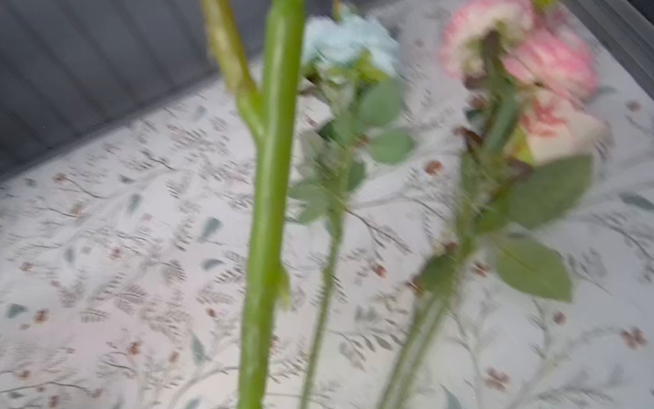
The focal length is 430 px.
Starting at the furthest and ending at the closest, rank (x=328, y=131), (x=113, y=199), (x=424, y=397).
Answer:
(x=113, y=199)
(x=328, y=131)
(x=424, y=397)

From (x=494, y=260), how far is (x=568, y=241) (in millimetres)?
51

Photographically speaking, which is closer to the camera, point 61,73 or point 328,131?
point 328,131

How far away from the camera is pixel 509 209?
34.7 cm

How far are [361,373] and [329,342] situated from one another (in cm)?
3.3

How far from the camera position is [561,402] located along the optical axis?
0.295m

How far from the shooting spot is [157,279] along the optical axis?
0.413 metres

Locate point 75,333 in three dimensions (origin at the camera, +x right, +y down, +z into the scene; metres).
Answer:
(-0.265, 0.127, 0.402)

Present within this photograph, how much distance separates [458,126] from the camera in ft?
1.387

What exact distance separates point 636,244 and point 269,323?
34.6cm

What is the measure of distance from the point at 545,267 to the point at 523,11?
8.63 inches

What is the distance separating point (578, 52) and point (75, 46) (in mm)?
526

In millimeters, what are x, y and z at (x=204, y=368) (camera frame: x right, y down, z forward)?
(-108, 135, 354)

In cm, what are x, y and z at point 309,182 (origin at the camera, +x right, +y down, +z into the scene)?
(-2.1, -1.9, 42.2)

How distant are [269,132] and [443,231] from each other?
33.3 cm

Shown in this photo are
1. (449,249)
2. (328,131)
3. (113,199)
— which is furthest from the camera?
(113,199)

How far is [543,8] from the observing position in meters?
0.433

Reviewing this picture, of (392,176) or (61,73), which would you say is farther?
(61,73)

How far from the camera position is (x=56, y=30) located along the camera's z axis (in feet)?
1.575

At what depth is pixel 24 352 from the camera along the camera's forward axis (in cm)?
40.4

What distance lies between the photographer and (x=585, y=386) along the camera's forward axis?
298 millimetres

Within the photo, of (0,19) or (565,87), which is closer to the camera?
(565,87)

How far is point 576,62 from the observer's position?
1.168 feet
